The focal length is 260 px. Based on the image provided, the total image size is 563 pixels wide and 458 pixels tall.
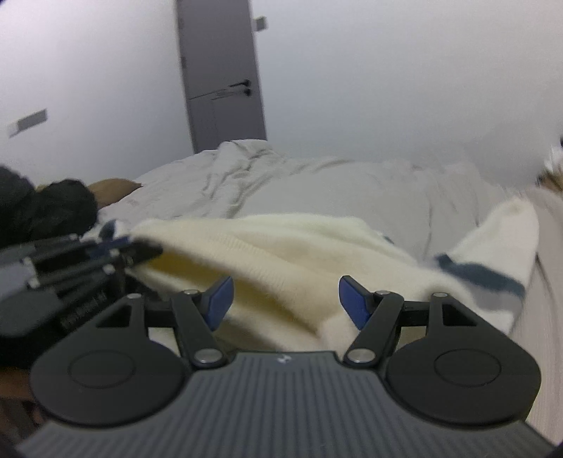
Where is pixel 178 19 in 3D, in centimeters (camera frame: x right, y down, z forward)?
(-97.9, -180.3, 168.8)

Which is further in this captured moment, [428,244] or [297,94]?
[297,94]

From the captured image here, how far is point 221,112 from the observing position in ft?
5.974

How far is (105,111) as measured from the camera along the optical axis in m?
1.538

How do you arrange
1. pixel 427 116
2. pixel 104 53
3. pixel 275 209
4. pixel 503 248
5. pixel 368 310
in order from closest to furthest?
1. pixel 368 310
2. pixel 503 248
3. pixel 275 209
4. pixel 427 116
5. pixel 104 53

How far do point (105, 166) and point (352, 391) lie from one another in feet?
7.185

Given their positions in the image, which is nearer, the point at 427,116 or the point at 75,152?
the point at 427,116

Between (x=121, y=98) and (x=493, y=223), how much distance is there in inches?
90.76

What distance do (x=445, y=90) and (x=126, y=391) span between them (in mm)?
1222

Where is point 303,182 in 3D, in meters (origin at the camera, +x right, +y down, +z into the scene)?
(0.045, -0.109, 0.730)

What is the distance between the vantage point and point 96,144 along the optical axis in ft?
5.105

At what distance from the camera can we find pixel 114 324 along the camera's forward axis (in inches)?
2.75

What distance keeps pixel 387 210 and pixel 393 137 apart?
76.1 centimetres

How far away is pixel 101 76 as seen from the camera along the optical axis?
142.0 cm

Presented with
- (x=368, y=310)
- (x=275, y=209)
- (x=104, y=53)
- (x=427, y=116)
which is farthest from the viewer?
(x=104, y=53)

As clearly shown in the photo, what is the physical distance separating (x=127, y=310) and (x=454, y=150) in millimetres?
1209

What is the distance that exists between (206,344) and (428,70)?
121.5 centimetres

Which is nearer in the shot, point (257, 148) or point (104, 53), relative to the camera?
point (257, 148)

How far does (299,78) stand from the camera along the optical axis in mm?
1300

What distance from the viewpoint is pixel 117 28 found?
53.31 inches

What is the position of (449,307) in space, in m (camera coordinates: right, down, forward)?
(0.058, 0.031, 0.078)

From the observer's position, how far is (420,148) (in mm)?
1044

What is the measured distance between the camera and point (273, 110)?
150.9 centimetres
